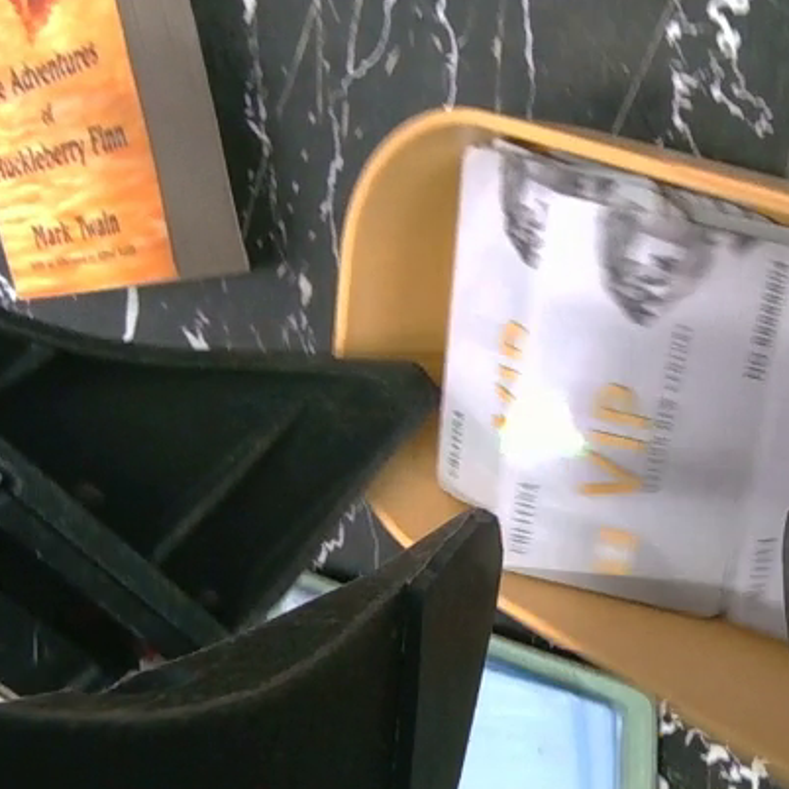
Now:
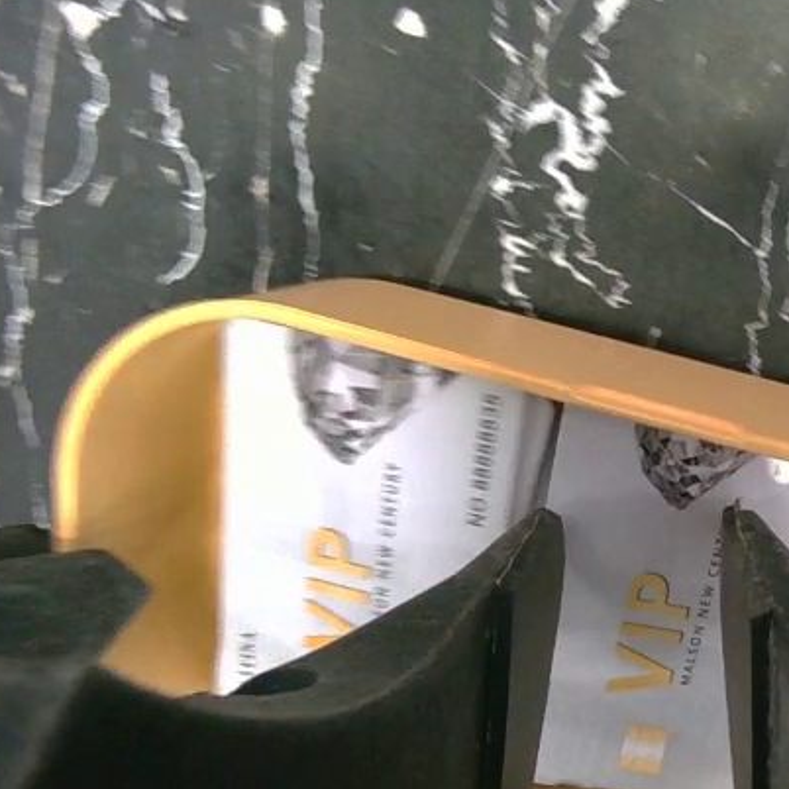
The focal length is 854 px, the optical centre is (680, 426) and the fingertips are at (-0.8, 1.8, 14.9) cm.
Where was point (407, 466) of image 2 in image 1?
[573, 268]
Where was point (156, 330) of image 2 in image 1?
[407, 133]
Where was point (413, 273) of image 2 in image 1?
[602, 114]
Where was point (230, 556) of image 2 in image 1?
[450, 348]
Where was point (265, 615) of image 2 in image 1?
[470, 397]
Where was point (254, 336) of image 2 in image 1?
[479, 164]
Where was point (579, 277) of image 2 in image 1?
[733, 109]
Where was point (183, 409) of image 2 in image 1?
[430, 223]
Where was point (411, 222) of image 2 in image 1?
[602, 71]
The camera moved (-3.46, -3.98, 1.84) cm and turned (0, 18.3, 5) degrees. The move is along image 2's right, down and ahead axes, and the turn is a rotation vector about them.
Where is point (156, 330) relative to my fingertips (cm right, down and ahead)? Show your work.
Match in image 1: (407, 133)
Lens distortion: small
Without the rotation = (407, 133) rotated by (0, -18.3, -5) degrees = (27, 122)
Disparity in y = 122 - 330 = -208 px
Pixels from centre = 122 - 426 = -304 px
Depth = (focal length × move down - pixels from centre × move ahead) / disparity = (854 × (-3.98) - (-304) × 1.84) / (-208) = (-3398.92 - (-559.36)) / (-208) = -2839.56 / (-208) = 13.7 cm
Right of the camera = (x - centre x) × depth / focal length = (156 - 680) × 13.7 / 854 = -8.4 cm
Down from the camera = (y - centre y) × depth / focal length = (330 - 426) × 13.7 / 854 = -1.5 cm
Offset = (right, down, depth) - fingertips = (-8.4, -1.5, 13.7) - (-0.8, 1.8, 14.9) = (-7.6, -3.3, -1.2) cm
Is that point where the fingertips would close? no
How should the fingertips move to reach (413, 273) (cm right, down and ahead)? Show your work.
Match in image 1: (602, 114)
Lens distortion: small
Without the rotation = (602, 114) rotated by (0, -18.3, -5) degrees = (278, 107)
Disparity in y = 107 - 273 = -166 px
Pixels from centre = 107 - 426 = -319 px
Depth = (focal length × move down - pixels from centre × move ahead) / disparity = (854 × (-3.98) - (-319) × 1.84) / (-166) = (-3398.92 - (-586.96)) / (-166) = -2811.96 / (-166) = 16.9 cm
Right of the camera = (x - centre x) × depth / focal length = (413 - 680) × 16.9 / 854 = -5.3 cm
Down from the camera = (y - centre y) × depth / focal length = (273 - 426) × 16.9 / 854 = -3.0 cm
Offset = (right, down, depth) - fingertips = (-5.3, -3.0, 16.9) - (-0.8, 1.8, 14.9) = (-4.5, -4.8, 2.0) cm
Is that point where the fingertips would close? no
